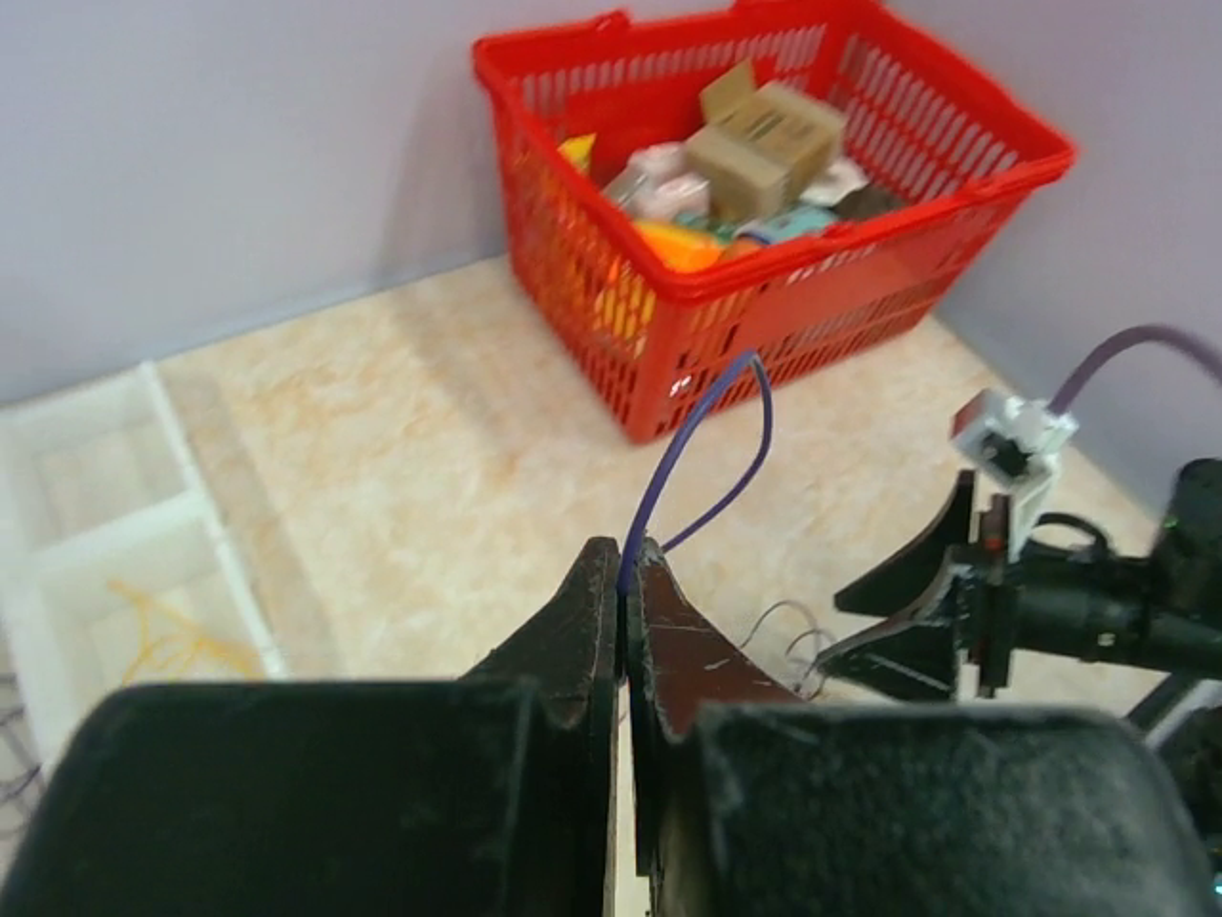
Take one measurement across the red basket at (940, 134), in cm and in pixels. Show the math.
True size ≈ 47.4 cm
Opposite edges: (512, 261), (973, 67)
Size in pixels = √((973 − 512)² + (261 − 67)²) = 500 px
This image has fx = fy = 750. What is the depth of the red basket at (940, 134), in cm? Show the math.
Depth = focal length × true size / size in pixels = 750 × 47.4 / 500 = 71.1 cm
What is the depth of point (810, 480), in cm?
70.2
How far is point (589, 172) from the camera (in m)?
0.744
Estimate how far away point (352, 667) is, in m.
0.548
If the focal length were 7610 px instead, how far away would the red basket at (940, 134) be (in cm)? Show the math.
Depth = focal length × true size / size in pixels = 7610 × 47.4 / 500 = 721.4 cm
